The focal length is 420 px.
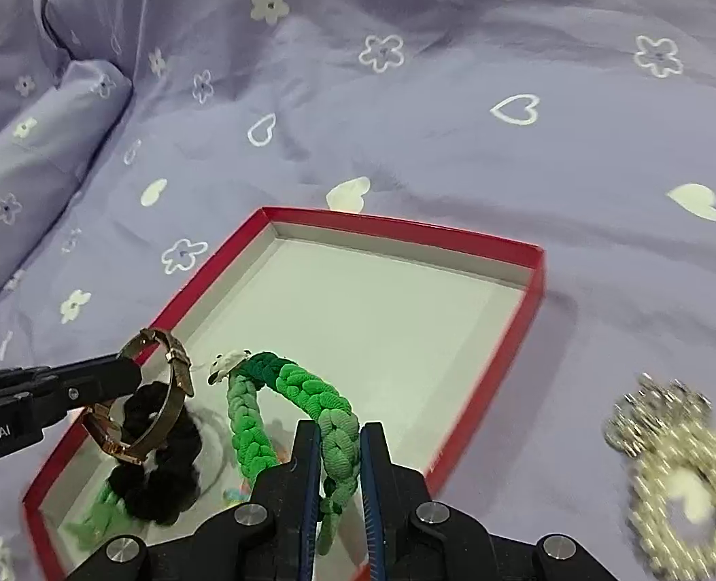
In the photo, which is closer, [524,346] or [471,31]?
[524,346]

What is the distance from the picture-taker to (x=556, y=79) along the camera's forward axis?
0.267 meters

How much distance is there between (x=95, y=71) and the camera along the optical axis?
522 millimetres

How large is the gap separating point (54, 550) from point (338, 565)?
0.189m

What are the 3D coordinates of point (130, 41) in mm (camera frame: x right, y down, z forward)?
(-338, -394, 491)

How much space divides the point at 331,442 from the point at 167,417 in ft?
0.281

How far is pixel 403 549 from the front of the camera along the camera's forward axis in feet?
0.214

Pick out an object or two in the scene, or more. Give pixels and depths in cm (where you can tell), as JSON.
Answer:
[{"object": "black scrunchie", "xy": [160, 470], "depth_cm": 18.2}, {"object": "watch band", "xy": [163, 396]}, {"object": "purple bedspread", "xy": [464, 62], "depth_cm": 31.0}, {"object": "green braided bracelet", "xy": [292, 391]}, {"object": "tray", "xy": [519, 320], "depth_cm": 17.1}, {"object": "pearl bracelet", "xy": [688, 483]}]

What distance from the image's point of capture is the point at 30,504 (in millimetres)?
190

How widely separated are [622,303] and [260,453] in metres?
0.174

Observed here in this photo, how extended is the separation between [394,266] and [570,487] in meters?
0.157

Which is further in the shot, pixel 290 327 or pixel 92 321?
pixel 92 321

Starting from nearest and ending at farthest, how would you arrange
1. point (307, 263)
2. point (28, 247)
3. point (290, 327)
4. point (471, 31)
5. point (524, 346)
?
point (524, 346), point (290, 327), point (307, 263), point (471, 31), point (28, 247)

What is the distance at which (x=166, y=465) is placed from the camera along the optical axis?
18.4cm

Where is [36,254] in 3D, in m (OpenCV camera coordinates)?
(-0.459, -0.063, 0.471)

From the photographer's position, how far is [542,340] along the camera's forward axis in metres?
0.182

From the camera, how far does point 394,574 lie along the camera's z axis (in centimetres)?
5.9

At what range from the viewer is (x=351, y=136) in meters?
0.330
